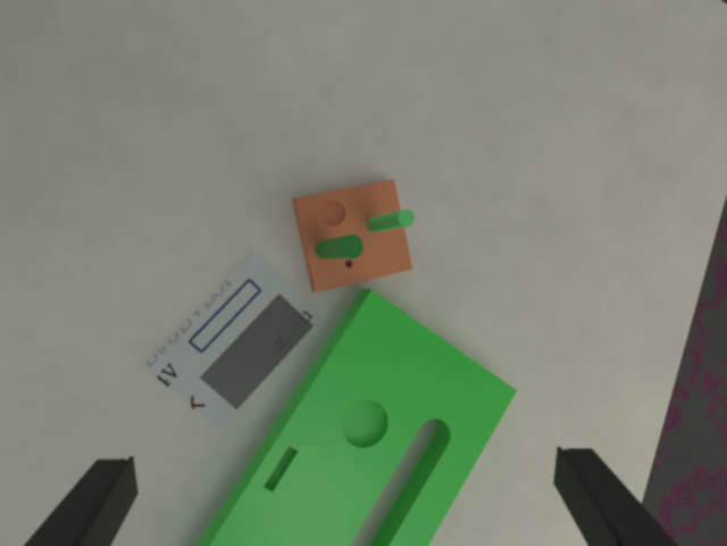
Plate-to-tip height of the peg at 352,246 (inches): 2.3
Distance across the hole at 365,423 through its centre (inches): 1.1
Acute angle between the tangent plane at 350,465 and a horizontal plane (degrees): 0
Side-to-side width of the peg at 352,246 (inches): 0.5
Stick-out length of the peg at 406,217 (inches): 2.1
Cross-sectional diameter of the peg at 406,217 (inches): 0.3
